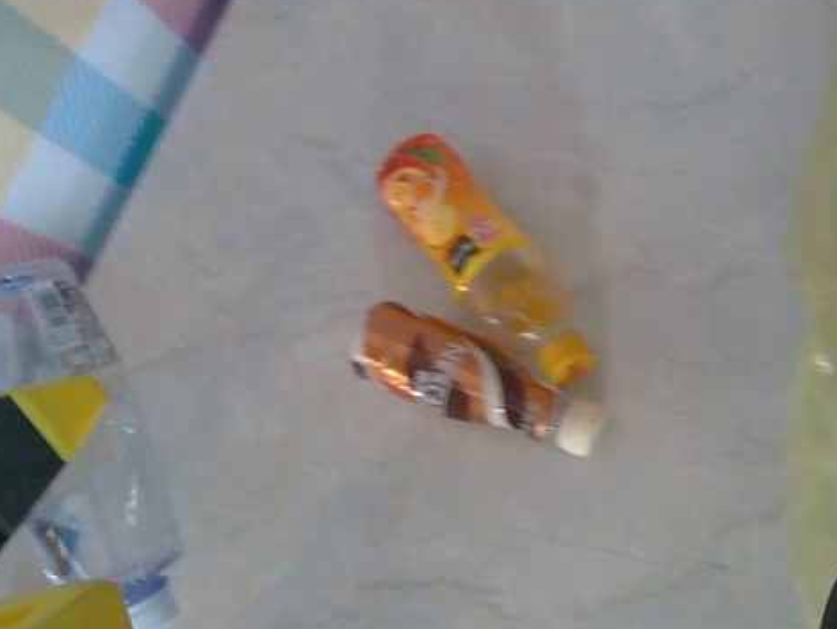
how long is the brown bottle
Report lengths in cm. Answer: 15.9 centimeters
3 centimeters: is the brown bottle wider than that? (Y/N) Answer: Y
